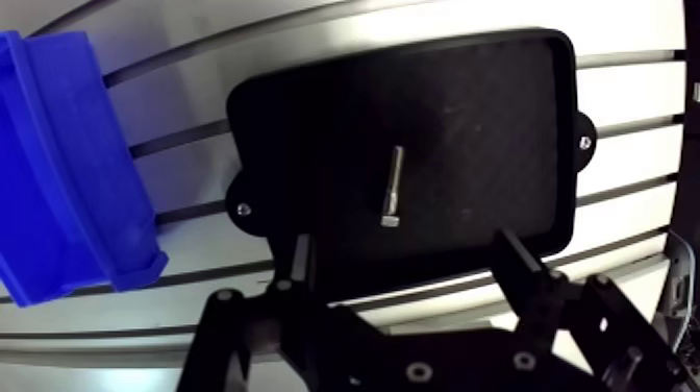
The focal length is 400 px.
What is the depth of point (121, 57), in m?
0.208
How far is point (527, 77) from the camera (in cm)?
21.0
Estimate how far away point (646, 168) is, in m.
0.236
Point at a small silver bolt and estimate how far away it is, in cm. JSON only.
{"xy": [394, 188], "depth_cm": 22.8}
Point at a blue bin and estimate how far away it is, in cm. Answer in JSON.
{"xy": [64, 177], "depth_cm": 16.5}
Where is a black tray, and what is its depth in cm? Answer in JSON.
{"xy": [491, 114], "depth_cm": 22.0}
